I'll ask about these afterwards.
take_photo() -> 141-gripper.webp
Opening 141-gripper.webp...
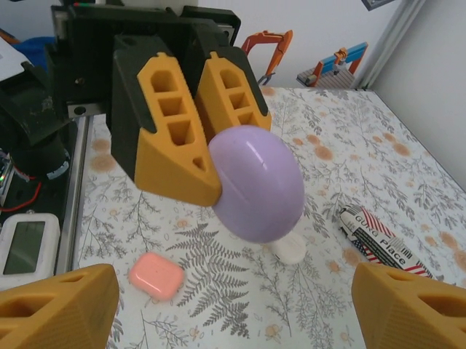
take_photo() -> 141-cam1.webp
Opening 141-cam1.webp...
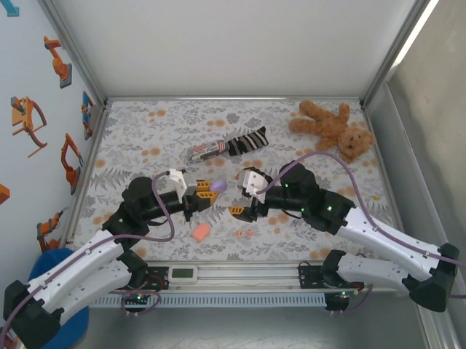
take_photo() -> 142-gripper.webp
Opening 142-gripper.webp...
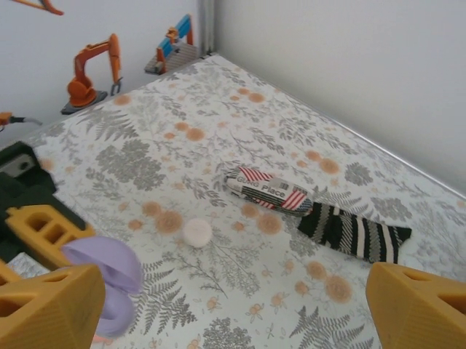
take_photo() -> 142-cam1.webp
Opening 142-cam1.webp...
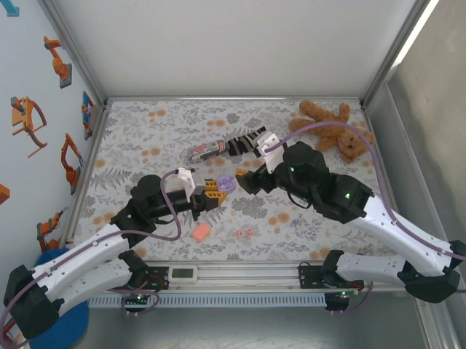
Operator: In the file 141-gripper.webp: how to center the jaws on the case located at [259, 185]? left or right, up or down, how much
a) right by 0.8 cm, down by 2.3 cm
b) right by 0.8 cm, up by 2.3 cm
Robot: b
